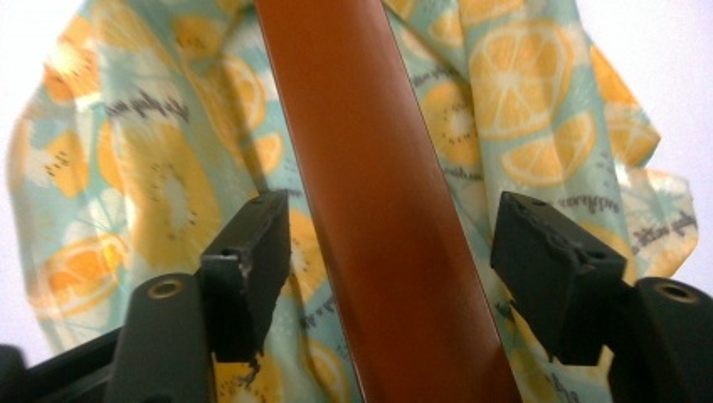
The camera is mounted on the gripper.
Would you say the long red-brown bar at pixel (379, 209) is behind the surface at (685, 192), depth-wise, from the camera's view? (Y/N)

N.

